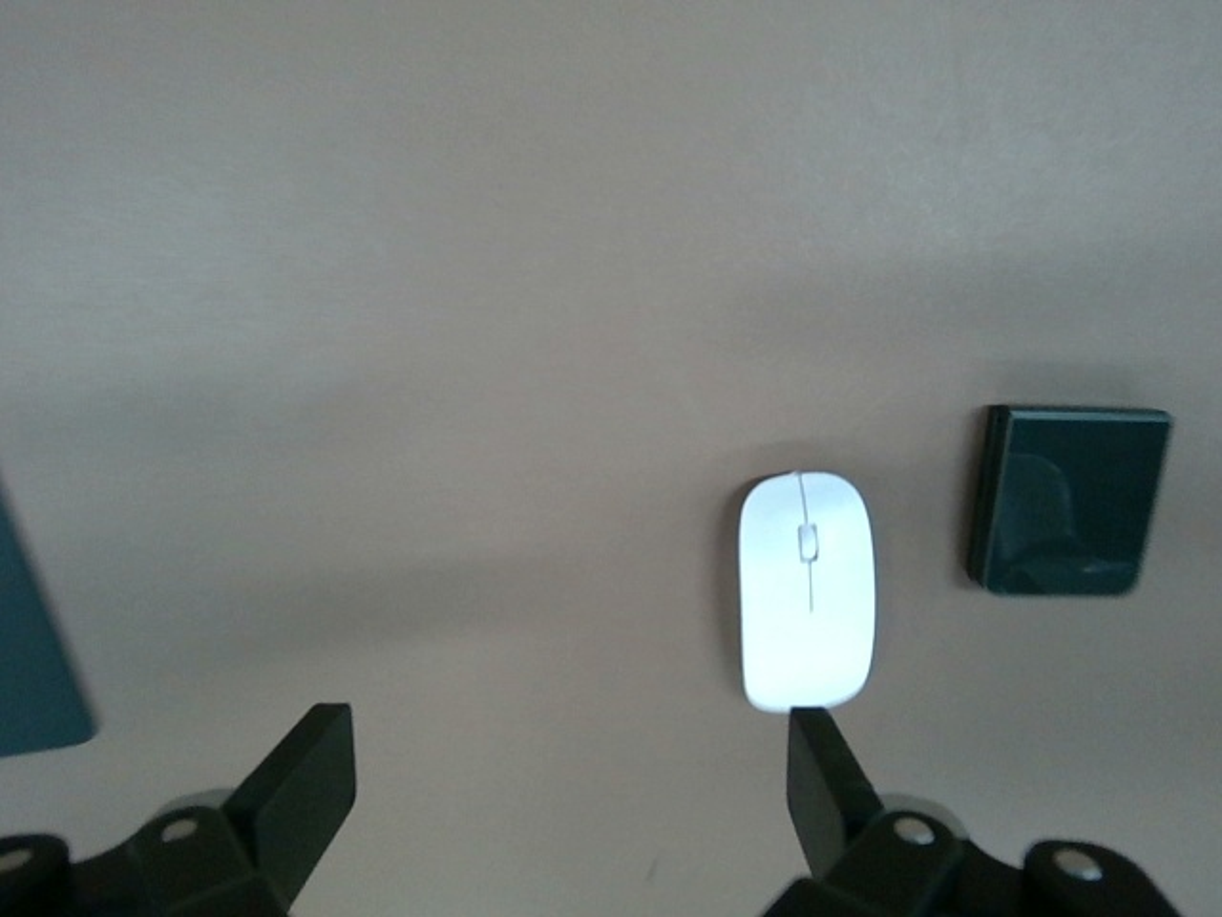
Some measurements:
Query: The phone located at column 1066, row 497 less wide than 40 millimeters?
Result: no
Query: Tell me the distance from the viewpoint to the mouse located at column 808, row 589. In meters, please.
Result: 0.310 meters.
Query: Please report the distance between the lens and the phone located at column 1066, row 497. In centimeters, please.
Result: About 31.7 centimeters.
